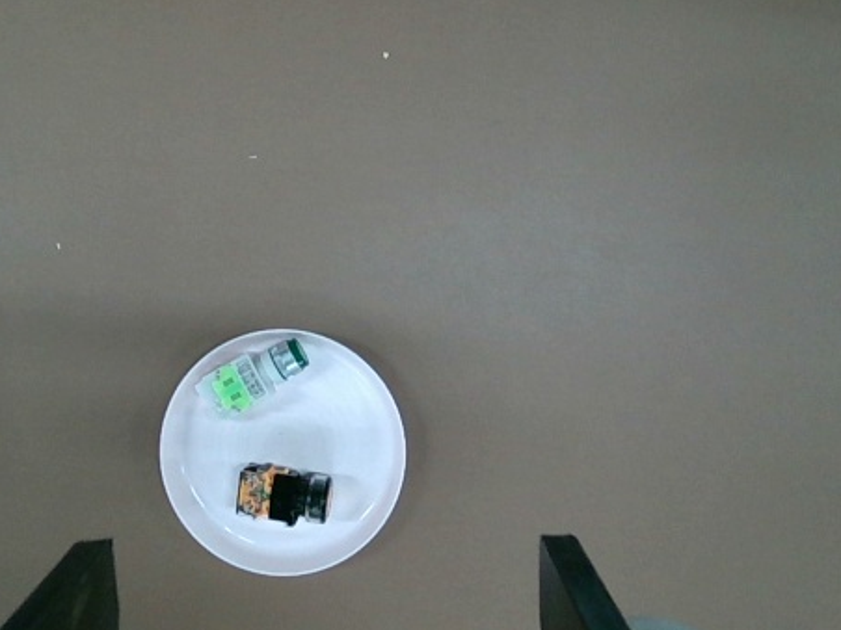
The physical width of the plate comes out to 0.184 m.
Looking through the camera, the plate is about 0.551 m away.
